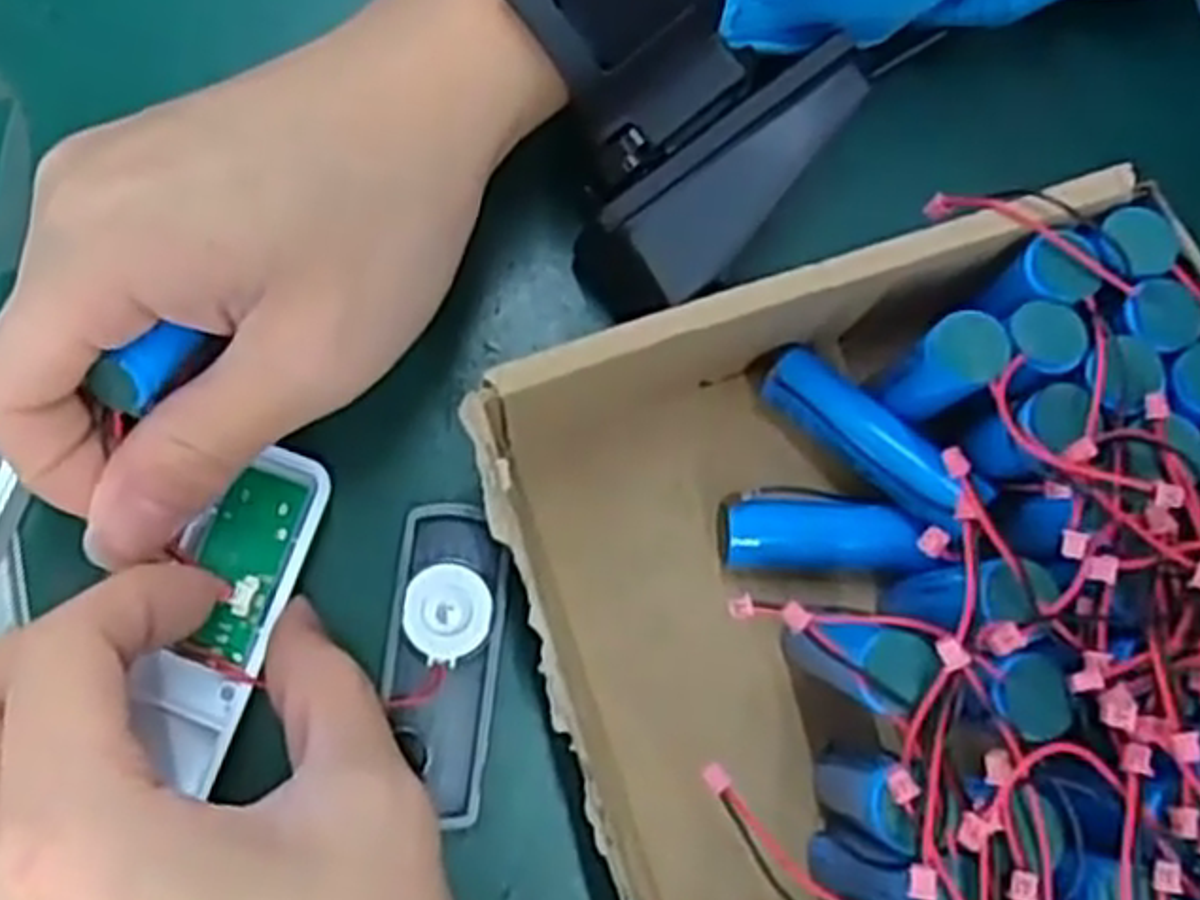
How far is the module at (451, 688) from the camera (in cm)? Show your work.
Edge pixels: (482, 516), (441, 826)
Real size ≈ 6.4 cm
Apparent size = √((482 - 441)² + (826 - 516)²) = 313 px
Focal length ≈ 1220 px
Distance = focal length · real size / apparent size = 1220 · 6.4 / 313 = 24.9 cm
